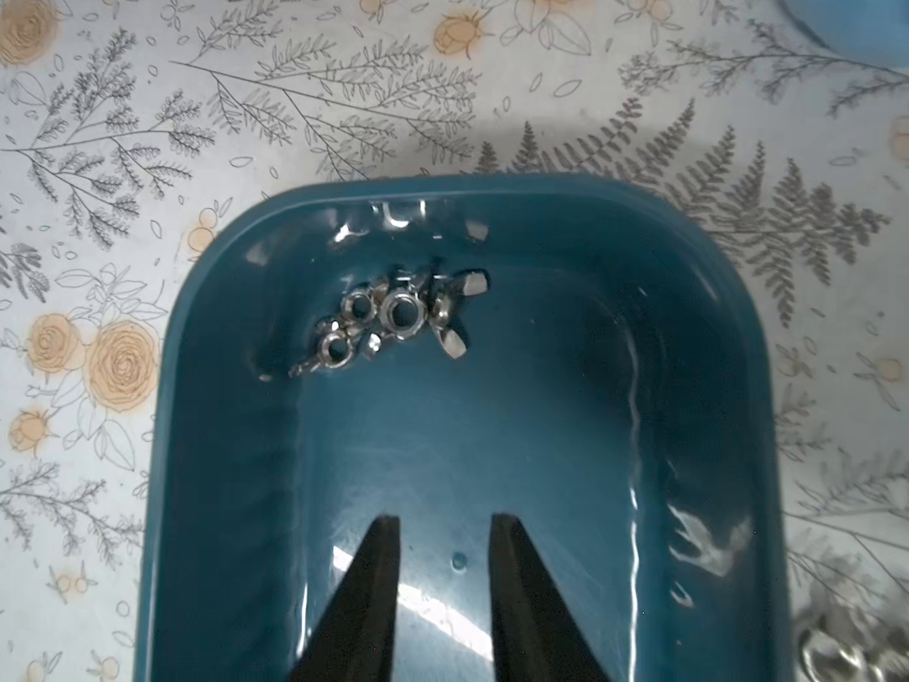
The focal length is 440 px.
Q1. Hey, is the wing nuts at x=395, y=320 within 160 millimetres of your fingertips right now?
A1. Yes.

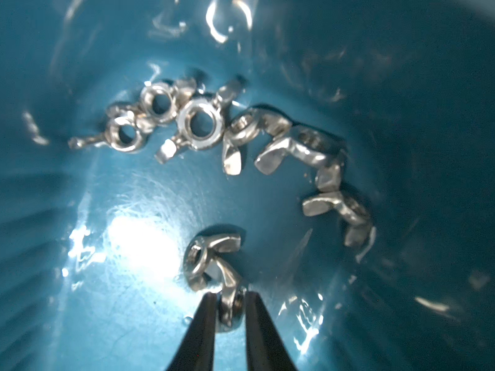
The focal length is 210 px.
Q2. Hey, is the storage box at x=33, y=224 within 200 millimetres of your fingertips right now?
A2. Yes.

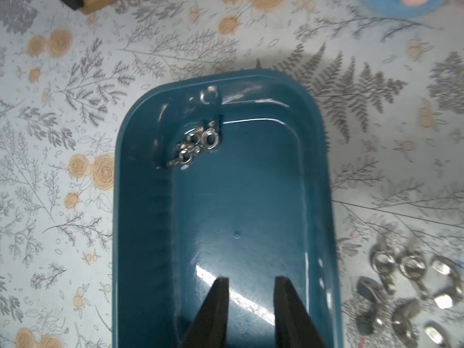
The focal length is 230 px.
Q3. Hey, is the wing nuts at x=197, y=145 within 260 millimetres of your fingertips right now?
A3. Yes.

